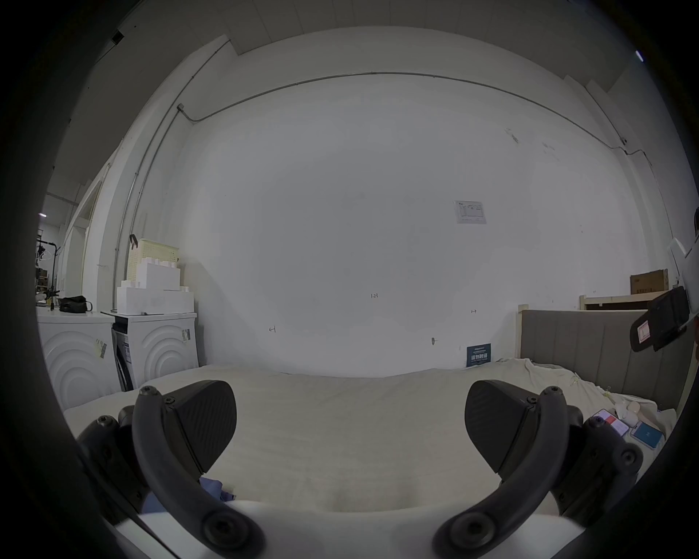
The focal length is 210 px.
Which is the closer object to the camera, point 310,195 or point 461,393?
point 461,393

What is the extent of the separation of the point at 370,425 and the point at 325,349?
25.24 inches

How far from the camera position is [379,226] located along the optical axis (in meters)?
1.212

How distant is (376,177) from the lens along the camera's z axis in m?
1.247

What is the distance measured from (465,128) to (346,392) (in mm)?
2021

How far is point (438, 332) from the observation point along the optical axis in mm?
1112

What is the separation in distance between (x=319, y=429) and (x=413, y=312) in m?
0.809

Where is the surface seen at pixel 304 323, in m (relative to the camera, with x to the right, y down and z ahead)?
(-0.274, 0.259, 1.203)

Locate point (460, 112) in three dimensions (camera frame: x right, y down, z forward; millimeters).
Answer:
(955, -1454, 1223)

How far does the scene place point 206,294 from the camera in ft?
4.307

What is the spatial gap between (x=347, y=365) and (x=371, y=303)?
391 millimetres

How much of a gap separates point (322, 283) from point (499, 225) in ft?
4.068

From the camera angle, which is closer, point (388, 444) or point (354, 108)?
point (388, 444)

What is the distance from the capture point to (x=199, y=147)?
1518 mm

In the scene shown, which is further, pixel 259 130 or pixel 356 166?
pixel 259 130

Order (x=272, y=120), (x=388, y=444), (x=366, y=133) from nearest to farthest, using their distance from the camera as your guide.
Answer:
(x=388, y=444) → (x=366, y=133) → (x=272, y=120)

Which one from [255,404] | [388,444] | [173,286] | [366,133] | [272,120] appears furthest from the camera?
[272,120]

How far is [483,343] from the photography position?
1067 millimetres

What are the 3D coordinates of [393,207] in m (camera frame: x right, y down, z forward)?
(0.271, -0.454, 1.214)

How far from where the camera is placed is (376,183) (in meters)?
1.243

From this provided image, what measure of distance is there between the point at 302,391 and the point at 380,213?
3.550ft

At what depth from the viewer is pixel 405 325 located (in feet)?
3.735

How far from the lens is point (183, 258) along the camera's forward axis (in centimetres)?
138.1
